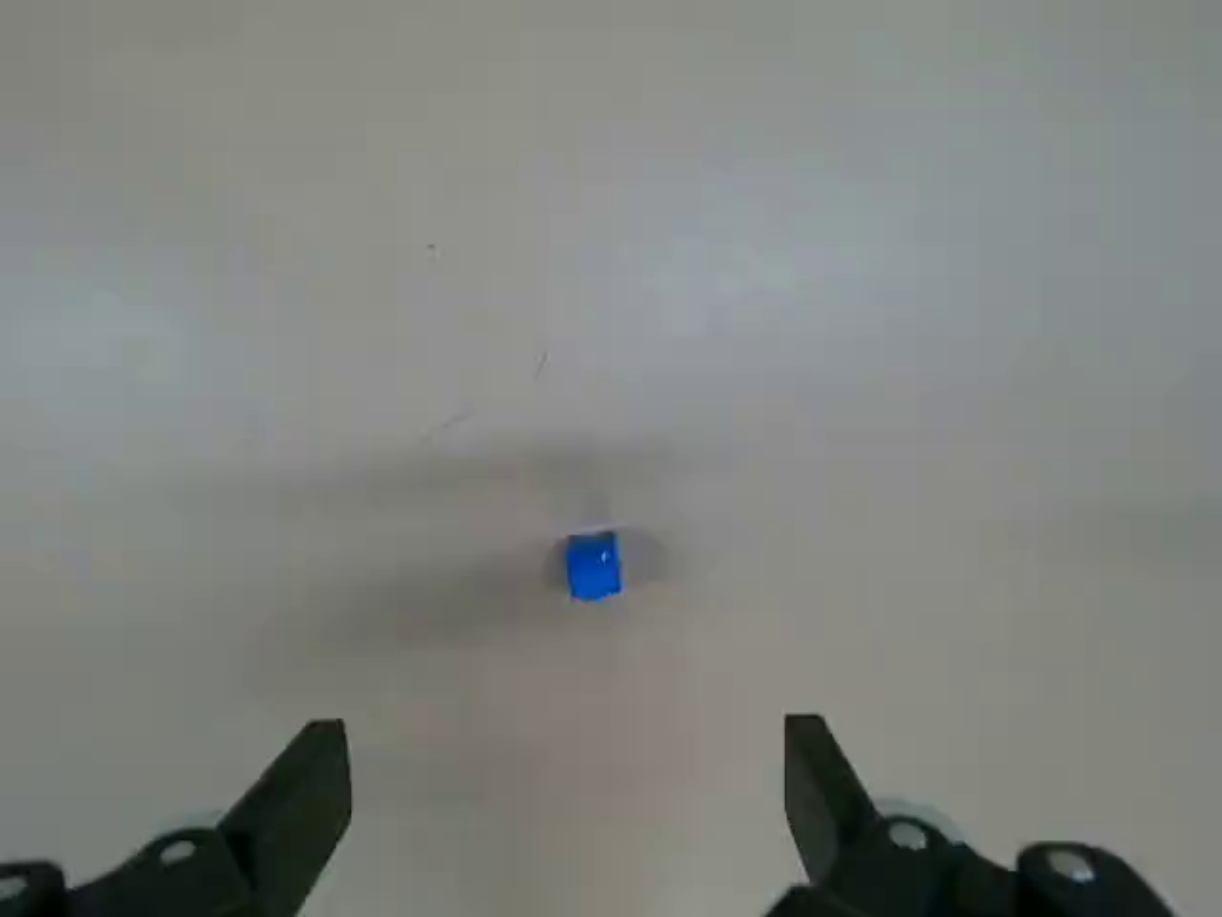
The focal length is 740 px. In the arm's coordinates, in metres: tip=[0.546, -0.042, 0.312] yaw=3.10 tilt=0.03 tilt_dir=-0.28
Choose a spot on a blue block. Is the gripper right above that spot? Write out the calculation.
Blue block: at (592, 554)
Where the gripper would land: (615, 496)
Error right in the picture ≈ -0.013 m
Error up in the picture ≈ -0.032 m
Picture right, in the arm's axes = (cos(yaw), sin(yaw)) = (cos(3.10), sin(3.10)) = (-0.999, 0.042)
Picture up, in the arm's axes = (-sin(yaw), cos(yaw)) = (-0.042, -0.999)
Move = error right × picture right + error up × picture up = -0.013 × (-0.999, 0.042) + (-0.032) × (-0.042, -0.999) = (0.014, 0.031) m
New position = tip + move = (0.546, -0.042) + (0.014, 0.031) = (0.560, -0.011) m
Length of the move = √(0.014² + 0.031²) = 0.034 m
Lined up (within 0.02 m)? 0.034 ≥ 0.02, so no
